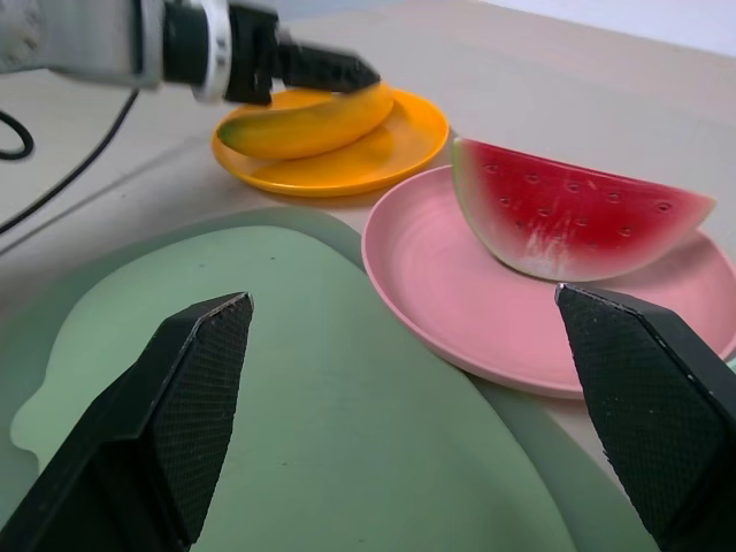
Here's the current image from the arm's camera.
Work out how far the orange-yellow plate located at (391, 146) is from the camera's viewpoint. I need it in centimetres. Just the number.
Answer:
38
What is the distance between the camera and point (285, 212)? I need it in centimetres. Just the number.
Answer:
31
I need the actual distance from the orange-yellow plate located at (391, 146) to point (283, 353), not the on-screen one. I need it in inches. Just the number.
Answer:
9
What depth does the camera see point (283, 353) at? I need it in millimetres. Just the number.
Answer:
220
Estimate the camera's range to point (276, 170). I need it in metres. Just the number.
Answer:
0.35
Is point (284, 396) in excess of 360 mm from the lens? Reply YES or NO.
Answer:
NO.
